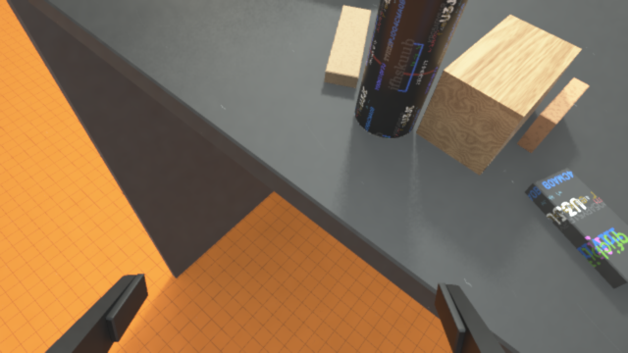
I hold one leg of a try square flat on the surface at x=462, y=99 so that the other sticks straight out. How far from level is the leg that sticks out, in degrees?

0

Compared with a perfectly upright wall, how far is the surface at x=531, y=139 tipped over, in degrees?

0

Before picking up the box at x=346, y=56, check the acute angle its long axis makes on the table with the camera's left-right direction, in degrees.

79

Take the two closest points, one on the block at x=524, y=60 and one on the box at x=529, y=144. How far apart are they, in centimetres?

0.6

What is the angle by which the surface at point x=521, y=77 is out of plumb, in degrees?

90

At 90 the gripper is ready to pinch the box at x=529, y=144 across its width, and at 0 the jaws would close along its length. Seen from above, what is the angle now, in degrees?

47

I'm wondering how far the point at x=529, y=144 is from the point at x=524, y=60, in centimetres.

7.3

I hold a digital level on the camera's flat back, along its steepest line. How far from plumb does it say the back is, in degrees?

54

